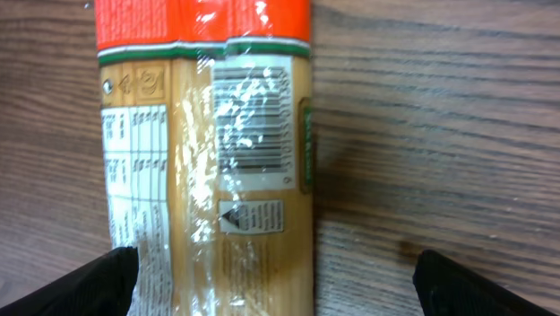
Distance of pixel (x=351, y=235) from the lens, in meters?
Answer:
I'd estimate 0.117 meters.
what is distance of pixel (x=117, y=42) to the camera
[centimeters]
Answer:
Pixel (x=117, y=42) sits about 10.0 centimeters away.
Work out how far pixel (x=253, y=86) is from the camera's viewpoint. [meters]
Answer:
Looks like 0.094 meters.
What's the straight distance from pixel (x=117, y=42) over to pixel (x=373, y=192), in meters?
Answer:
~0.108 meters
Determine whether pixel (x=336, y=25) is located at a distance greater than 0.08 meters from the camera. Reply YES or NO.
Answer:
YES
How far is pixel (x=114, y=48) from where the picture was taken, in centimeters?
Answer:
About 10.1 centimeters from the camera.
